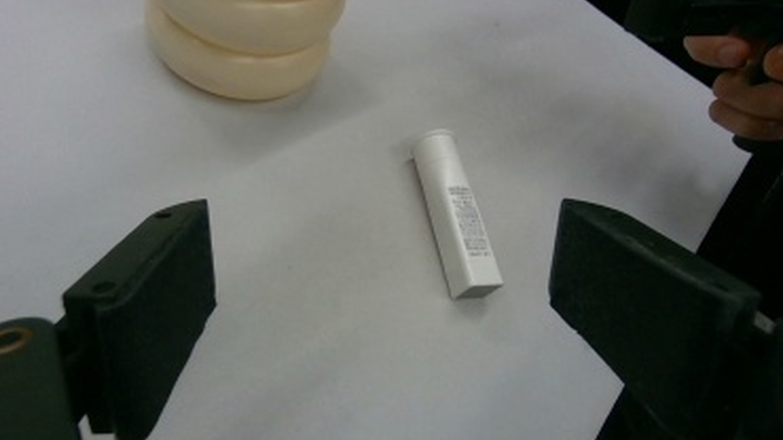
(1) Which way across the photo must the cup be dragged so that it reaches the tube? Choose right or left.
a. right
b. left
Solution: a
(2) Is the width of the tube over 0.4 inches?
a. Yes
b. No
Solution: a
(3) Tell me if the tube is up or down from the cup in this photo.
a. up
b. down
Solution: b
